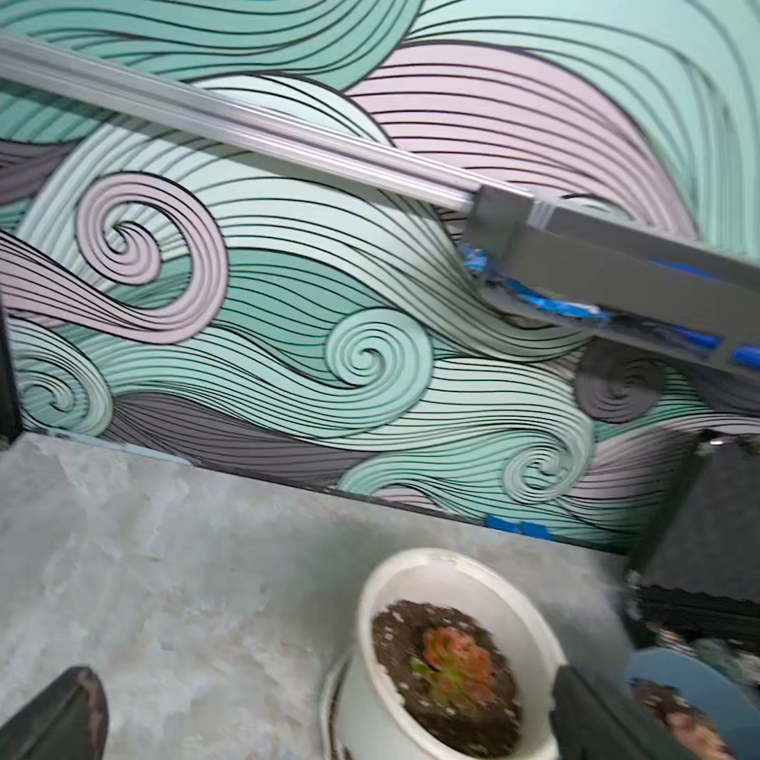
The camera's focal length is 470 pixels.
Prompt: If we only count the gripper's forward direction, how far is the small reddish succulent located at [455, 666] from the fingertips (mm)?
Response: Something like 184 mm.

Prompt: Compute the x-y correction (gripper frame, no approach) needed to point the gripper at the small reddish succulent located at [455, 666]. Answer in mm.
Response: It's 99 mm to the right and 239 mm down in the gripper's frame.

